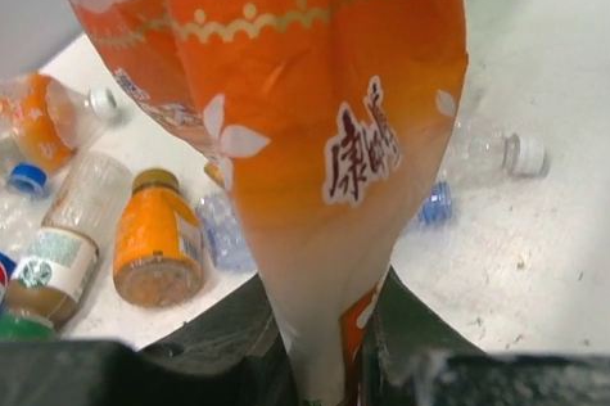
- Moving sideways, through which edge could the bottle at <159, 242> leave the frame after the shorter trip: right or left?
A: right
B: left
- B
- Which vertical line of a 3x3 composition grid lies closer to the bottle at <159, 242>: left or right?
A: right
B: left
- B
